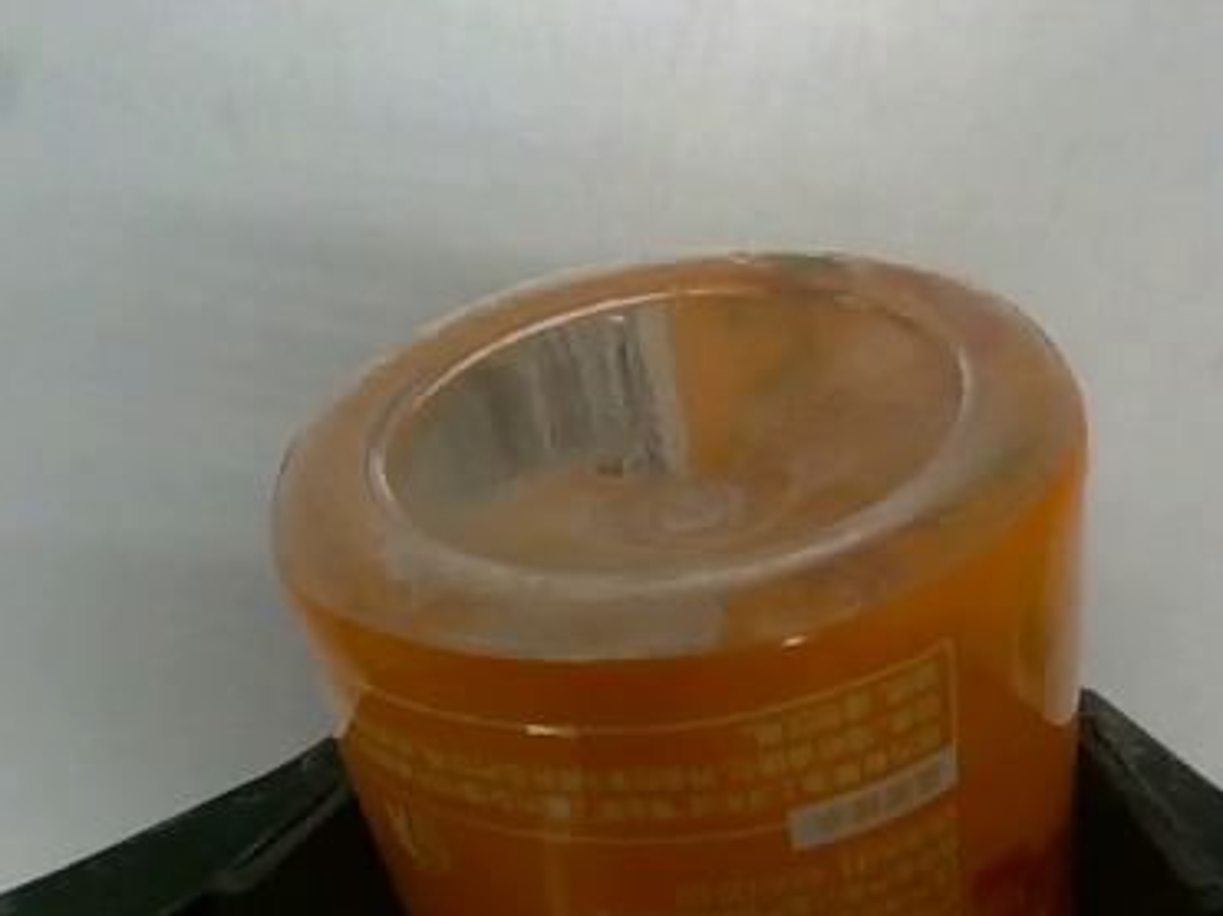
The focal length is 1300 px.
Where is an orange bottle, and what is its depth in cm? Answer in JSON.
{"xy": [815, 891], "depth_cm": 9.6}
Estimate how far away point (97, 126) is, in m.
0.15
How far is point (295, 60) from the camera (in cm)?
15.4
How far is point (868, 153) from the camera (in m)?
0.17
